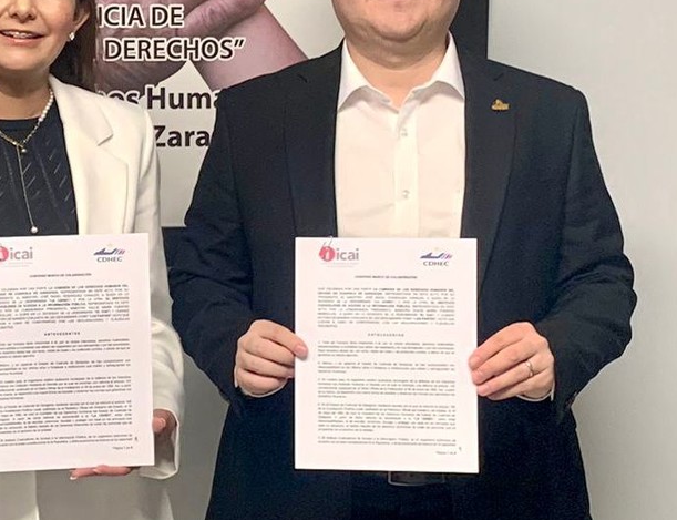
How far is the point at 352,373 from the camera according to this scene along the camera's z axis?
5.31 feet

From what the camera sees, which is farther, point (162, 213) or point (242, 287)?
point (162, 213)

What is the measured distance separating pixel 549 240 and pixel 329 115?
0.34m

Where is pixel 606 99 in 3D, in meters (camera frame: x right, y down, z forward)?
(0.50, -0.30, 2.41)

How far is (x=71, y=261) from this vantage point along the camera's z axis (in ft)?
5.09

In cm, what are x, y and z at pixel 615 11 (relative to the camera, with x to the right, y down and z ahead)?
(51, -46, 239)

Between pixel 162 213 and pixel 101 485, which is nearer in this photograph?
pixel 101 485

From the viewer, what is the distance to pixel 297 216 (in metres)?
1.71

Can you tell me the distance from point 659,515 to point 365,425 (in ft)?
3.67

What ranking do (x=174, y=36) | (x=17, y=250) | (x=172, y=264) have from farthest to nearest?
(x=174, y=36)
(x=172, y=264)
(x=17, y=250)

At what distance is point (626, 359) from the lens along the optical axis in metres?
2.49

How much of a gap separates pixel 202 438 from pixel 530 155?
0.93 meters

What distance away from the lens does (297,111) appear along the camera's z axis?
69.5 inches

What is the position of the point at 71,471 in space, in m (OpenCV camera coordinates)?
(-0.36, 0.28, 1.68)

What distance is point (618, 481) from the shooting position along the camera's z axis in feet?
8.24

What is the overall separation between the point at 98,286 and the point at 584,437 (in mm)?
1235

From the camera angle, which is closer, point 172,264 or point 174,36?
point 172,264

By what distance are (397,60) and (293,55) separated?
1.89 feet

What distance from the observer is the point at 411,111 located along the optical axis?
68.9 inches

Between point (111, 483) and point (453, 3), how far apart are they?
31.5 inches

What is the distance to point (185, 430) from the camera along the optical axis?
2353 millimetres

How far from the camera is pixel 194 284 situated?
1770 mm

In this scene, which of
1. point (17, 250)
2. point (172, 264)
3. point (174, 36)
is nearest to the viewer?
point (17, 250)
